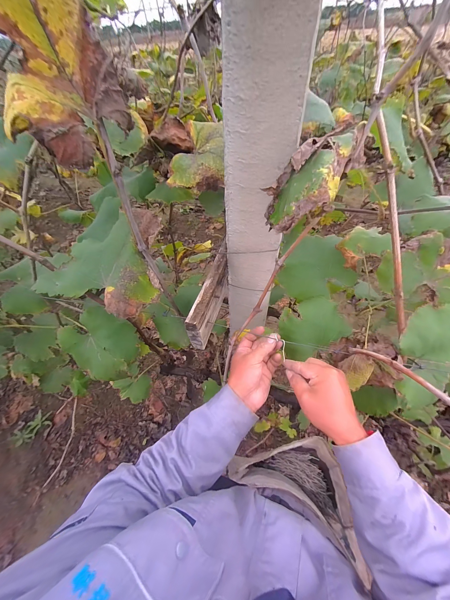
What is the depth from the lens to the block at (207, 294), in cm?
47.0
